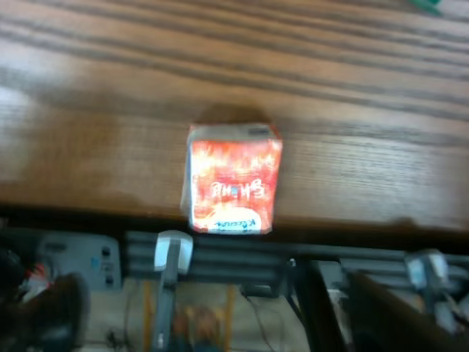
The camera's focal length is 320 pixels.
The physical width of the red foil packet at <234, 151> comes out to 5.4 centimeters.
The z-distance from the camera to the red foil packet at <234, 151> is 18.0 centimeters.
